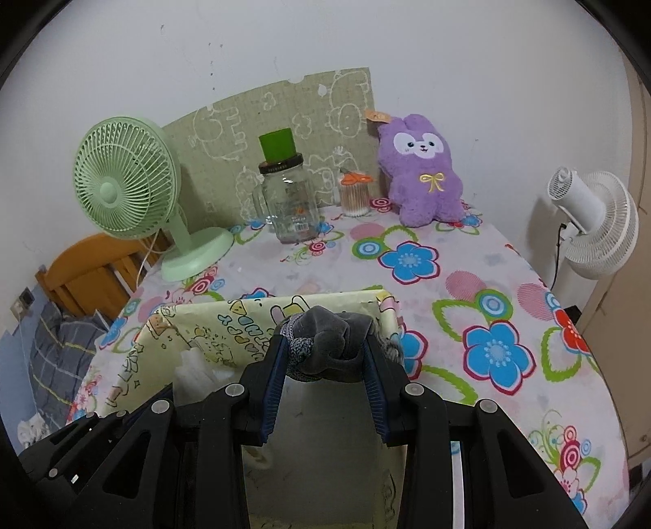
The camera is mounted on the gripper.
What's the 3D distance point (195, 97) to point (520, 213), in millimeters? 830
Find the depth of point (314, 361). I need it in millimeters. 109
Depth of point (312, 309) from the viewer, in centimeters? 12.5
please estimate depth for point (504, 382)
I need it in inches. 6.5
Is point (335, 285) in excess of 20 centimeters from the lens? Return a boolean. True
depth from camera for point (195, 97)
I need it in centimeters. 36.0
